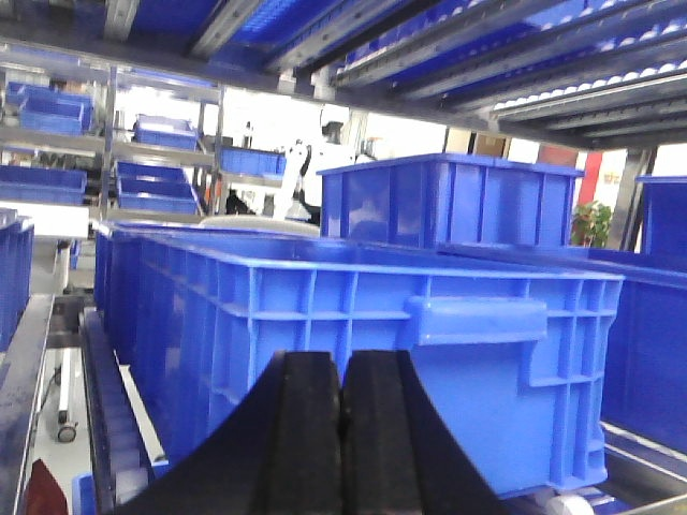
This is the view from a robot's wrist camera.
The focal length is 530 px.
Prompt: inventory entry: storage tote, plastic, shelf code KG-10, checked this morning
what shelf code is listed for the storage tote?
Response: KG-10

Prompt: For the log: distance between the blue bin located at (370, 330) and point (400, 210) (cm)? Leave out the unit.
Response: 66.3

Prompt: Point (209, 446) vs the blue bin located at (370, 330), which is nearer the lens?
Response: point (209, 446)

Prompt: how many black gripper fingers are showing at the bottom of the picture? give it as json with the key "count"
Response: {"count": 2}

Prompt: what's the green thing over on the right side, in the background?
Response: a leafy plant

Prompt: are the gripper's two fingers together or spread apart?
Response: together, closed

